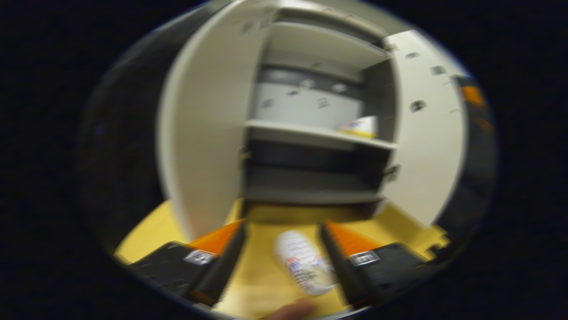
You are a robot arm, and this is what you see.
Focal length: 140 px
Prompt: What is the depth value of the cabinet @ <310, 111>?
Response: The depth is 58.5 cm.

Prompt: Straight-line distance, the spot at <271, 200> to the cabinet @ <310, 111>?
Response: Just about 46.0 cm.

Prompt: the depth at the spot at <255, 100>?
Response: Roughly 51.2 cm.

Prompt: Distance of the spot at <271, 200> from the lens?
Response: Roughly 33.6 cm.

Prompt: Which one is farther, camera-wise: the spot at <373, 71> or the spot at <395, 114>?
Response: The spot at <373, 71>, it's more distant.

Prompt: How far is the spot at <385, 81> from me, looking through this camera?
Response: 35.3 cm, roughly.

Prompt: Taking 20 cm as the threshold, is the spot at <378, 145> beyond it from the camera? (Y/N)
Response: Y

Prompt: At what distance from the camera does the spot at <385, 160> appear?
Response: About 38.0 cm.

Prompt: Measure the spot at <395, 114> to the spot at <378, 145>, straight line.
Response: They're about 16.4 cm apart.

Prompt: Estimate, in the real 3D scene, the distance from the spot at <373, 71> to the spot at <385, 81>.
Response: 12.5 cm or so.

